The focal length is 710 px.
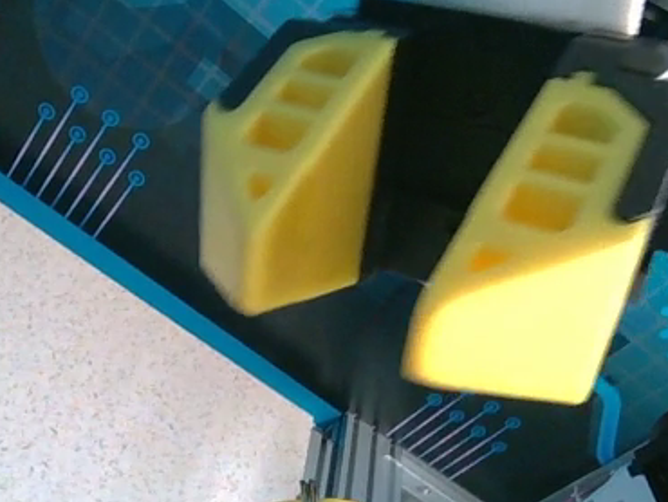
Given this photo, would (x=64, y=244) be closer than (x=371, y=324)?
Yes

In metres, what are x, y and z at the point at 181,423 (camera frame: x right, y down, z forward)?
(-0.149, 0.168, 0.672)

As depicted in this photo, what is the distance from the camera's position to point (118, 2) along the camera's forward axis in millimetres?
639

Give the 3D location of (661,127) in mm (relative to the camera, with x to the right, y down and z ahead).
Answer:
(55, -21, 122)

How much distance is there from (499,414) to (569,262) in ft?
2.547

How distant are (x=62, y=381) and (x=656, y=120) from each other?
0.589 metres

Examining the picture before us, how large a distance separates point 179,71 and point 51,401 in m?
0.324

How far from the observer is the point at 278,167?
0.397ft

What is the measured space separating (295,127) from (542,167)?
4.4 centimetres

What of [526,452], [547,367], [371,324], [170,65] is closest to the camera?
[547,367]

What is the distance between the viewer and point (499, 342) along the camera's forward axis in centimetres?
10.6

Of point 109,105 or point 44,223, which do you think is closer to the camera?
point 109,105

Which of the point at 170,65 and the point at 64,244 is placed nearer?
the point at 170,65

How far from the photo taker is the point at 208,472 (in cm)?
65.4

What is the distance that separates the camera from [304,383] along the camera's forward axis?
0.846 m

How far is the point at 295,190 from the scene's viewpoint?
0.388 feet

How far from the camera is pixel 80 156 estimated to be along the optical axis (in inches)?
28.55

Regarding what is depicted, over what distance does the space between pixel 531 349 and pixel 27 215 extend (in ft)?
2.342

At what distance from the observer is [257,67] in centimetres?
14.1

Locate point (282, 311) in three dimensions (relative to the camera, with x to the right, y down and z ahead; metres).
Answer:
(-0.059, 0.069, 0.795)

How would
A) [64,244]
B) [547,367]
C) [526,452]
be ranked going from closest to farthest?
[547,367] < [64,244] < [526,452]

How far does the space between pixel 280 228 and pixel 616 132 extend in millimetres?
60

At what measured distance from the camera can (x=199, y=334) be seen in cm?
78.3
